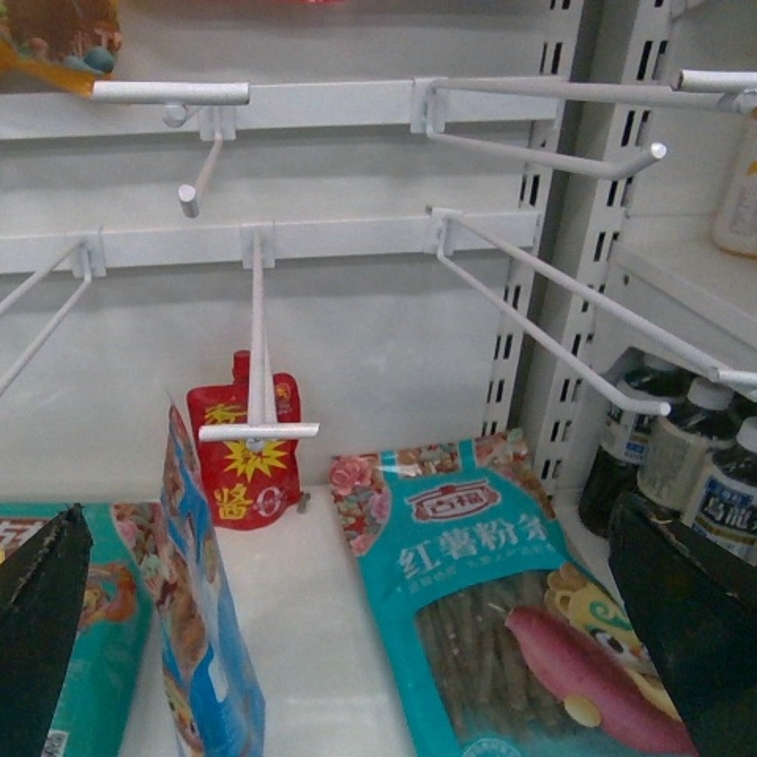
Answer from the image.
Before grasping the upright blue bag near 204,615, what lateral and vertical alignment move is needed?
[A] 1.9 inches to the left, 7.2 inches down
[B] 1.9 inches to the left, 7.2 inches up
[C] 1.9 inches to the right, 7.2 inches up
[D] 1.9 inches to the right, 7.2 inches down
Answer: A
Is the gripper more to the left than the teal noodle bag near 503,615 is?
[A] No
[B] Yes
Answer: B
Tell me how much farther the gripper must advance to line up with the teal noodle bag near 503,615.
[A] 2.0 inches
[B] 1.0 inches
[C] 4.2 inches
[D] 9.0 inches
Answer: D
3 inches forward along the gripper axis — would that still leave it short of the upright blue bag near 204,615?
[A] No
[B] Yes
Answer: B
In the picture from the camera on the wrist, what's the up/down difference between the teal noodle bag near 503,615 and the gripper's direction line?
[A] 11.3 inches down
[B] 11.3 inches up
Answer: A
